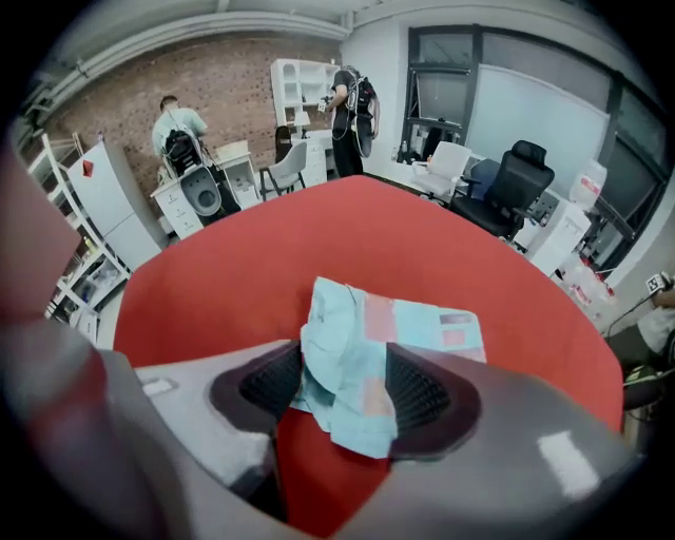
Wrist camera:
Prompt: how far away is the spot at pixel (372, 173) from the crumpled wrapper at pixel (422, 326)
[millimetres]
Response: Approx. 3063 millimetres

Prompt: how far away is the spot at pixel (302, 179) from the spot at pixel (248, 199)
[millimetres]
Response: Approx. 843 millimetres

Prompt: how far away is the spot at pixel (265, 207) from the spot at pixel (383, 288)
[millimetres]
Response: Approx. 281 millimetres

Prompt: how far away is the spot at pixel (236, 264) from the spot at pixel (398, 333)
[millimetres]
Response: Approx. 208 millimetres

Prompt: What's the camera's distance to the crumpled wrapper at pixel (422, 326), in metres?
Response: Approx. 0.122 metres

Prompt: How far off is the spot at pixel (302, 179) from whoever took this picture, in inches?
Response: Approx. 65.7 inches

